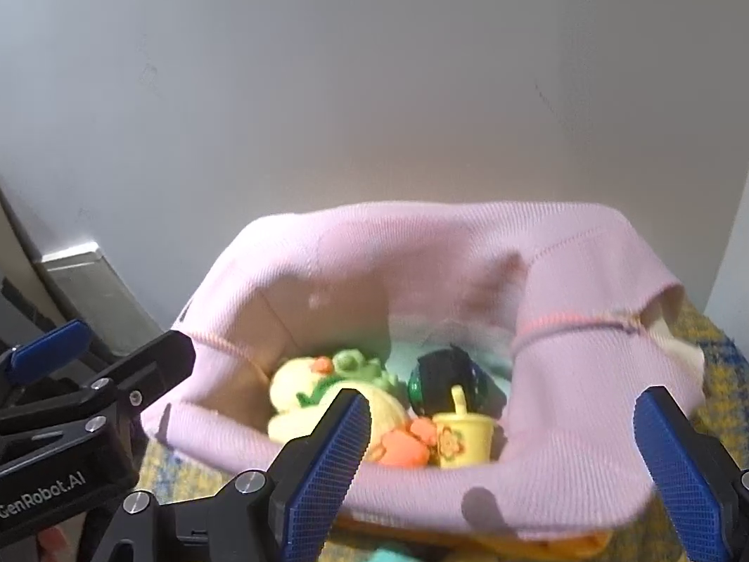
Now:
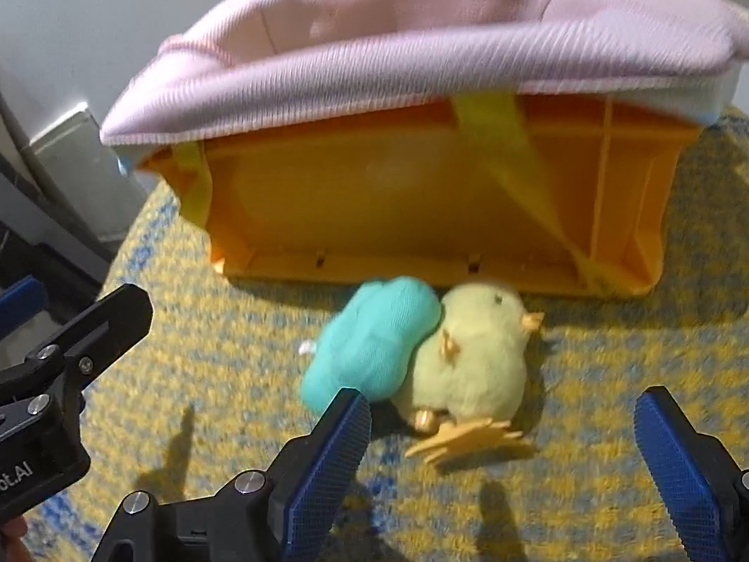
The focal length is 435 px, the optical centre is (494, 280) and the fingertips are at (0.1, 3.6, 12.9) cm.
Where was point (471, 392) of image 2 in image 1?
out of view
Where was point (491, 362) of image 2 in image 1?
out of view
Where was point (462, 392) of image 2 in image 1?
out of view
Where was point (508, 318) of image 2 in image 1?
out of view
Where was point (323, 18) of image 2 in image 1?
[319, 292]
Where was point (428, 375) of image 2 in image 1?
out of view
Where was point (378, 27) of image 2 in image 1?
[370, 298]
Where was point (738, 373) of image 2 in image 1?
out of view
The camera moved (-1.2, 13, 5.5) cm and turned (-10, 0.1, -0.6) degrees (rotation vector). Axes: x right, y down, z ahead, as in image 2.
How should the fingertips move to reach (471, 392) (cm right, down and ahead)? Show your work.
In image 1: out of view, so can't triangulate
Depth by eye ≈ 16.6 cm
Right of the camera = (x − centre x) × depth / focal length = (471 − 494) × 16.6 / 435 = -0.9 cm
Down from the camera = (y − centre y) × depth / focal length = (392 − 280) × 16.6 / 435 = 4.3 cm
From the fingertips = (right, down, depth) − fingertips = (-0.9, 4.3, 16.6) − (0.1, 3.6, 12.9) = (-1.0, 0.7, 3.7) cm
Would closing now pinch that exact spot? no
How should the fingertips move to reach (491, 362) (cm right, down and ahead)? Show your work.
In image 1: out of view, so can't triangulate
Depth by eye ≈ 17.0 cm
Right of the camera = (x − centre x) × depth / focal length = (491 − 494) × 17.0 / 435 = -0.1 cm
Down from the camera = (y − centre y) × depth / focal length = (362 − 280) × 17.0 / 435 = 3.2 cm
From the fingertips = (right, down, depth) − fingertips = (-0.1, 3.2, 17.0) − (0.1, 3.6, 12.9) = (-0.2, -0.4, 4.1) cm
Would closing now pinch that exact spot? no
